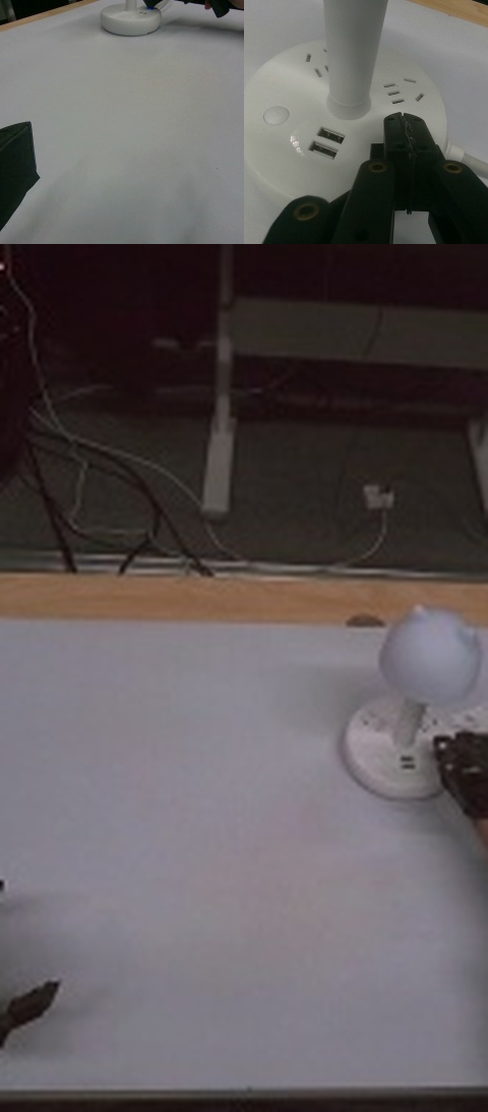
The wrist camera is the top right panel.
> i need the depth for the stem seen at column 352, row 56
~7.3 centimetres.
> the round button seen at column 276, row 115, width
~1.3 centimetres.
